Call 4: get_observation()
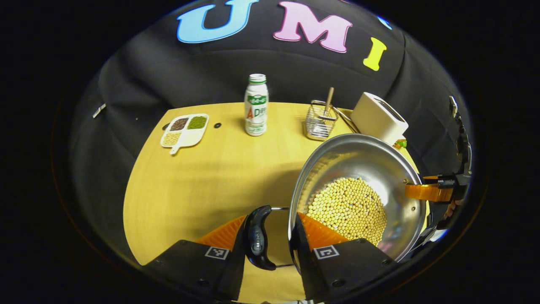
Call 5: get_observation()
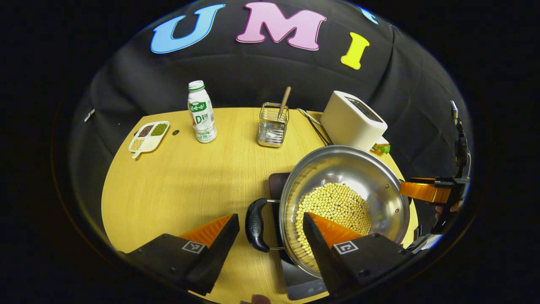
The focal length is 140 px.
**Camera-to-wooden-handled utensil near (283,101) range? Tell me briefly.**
Approximately 35.9 cm.

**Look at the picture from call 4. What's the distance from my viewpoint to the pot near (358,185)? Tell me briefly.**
About 20.9 cm from the camera.

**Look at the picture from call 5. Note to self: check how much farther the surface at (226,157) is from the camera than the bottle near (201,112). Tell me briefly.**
Roughly 5.3 cm.

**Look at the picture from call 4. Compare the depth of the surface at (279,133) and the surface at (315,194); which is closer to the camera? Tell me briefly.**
The surface at (315,194) is the nearer one.

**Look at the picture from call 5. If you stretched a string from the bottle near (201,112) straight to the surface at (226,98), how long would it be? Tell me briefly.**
roughly 31.2 cm

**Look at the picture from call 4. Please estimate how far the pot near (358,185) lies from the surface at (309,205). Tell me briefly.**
The distance is about 11.5 cm.

